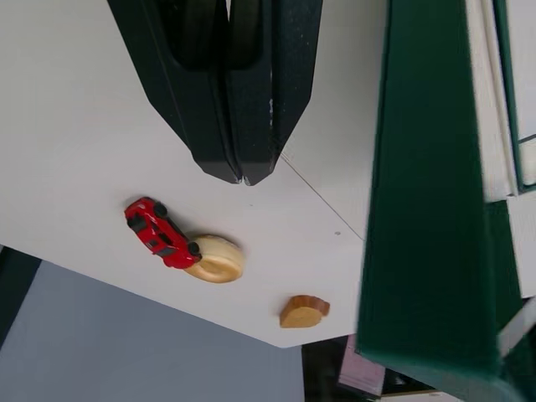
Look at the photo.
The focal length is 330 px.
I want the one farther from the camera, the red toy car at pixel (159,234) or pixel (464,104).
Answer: red toy car at pixel (159,234)
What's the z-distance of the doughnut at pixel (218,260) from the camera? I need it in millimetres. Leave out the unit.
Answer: 375
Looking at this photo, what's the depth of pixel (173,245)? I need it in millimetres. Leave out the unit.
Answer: 345
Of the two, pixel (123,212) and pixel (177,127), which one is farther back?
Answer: pixel (123,212)
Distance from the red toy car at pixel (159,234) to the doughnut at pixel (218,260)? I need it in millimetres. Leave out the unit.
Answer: 73
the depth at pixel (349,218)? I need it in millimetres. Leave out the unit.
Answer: 373
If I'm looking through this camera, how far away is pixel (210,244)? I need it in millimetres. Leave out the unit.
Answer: 379
